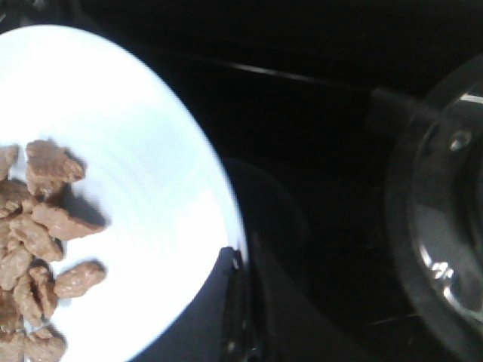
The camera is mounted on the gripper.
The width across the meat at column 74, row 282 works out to one centimetre.
